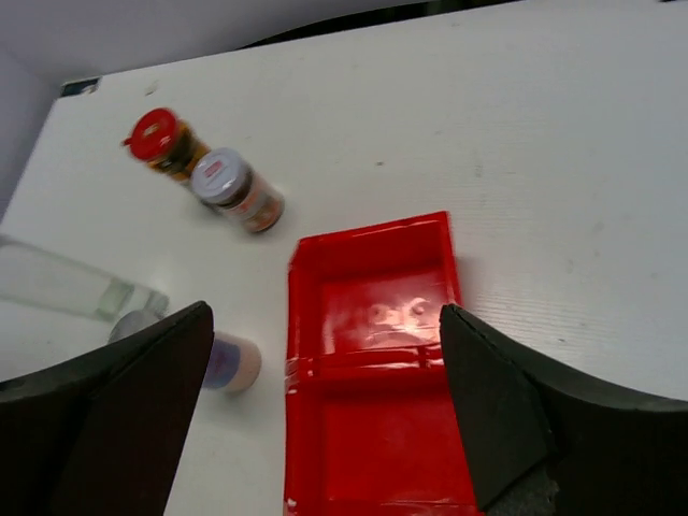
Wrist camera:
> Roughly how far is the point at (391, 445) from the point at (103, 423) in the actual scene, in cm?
33.7 cm
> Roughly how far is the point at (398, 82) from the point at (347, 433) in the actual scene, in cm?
41.1 cm
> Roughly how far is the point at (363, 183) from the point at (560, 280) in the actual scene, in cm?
23.2 cm
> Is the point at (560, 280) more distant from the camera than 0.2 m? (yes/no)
yes
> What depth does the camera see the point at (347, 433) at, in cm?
39.6 cm
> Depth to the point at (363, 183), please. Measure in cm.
48.9 cm
